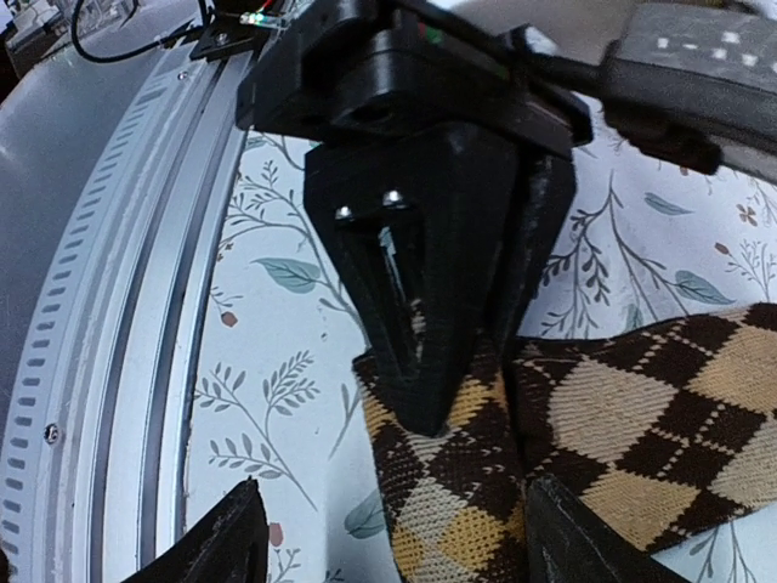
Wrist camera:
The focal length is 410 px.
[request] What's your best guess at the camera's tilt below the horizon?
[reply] 60°
